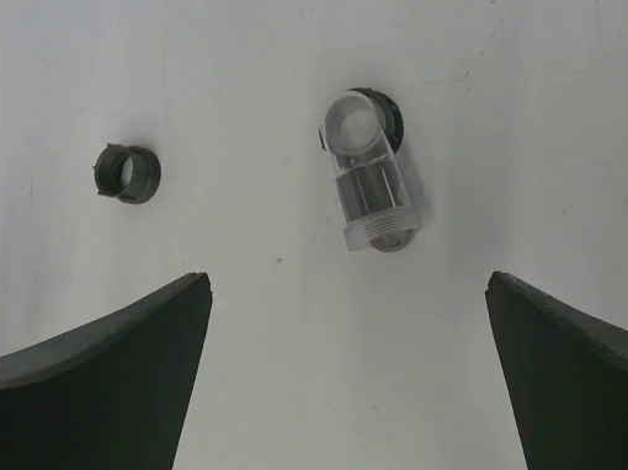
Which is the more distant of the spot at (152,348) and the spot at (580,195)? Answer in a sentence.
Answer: I'd go with the spot at (580,195).
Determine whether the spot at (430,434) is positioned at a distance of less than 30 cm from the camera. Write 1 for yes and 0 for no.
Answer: 0
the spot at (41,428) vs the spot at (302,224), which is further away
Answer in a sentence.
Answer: The spot at (302,224) is the more distant one.
